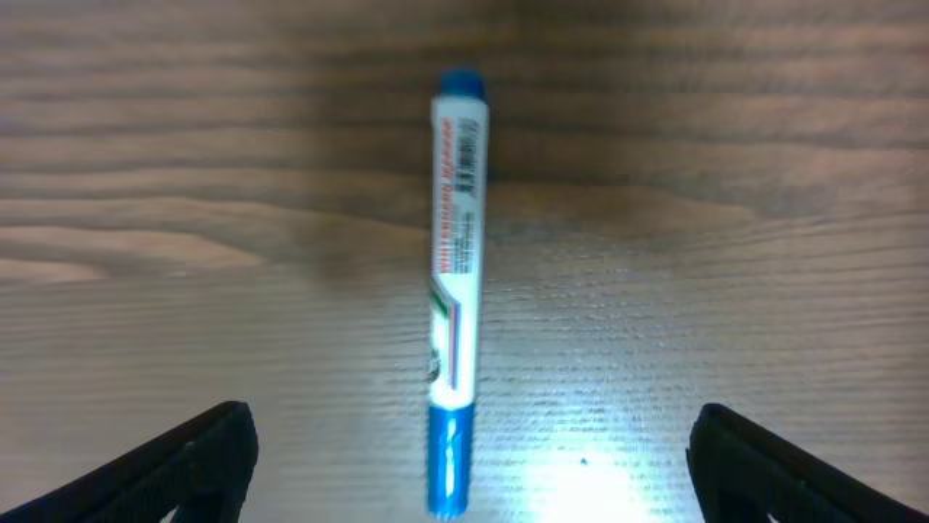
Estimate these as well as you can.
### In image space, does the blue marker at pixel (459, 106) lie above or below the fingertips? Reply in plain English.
In the image, the blue marker at pixel (459, 106) is above the fingertips.

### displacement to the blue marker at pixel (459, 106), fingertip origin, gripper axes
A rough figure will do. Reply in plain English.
I can touch the blue marker at pixel (459, 106) with my fingertips by moving 2 mm left, 53 mm up and 67 mm forward.

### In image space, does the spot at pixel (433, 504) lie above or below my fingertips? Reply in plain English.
The spot at pixel (433, 504) appears below the fingertips in the shot.

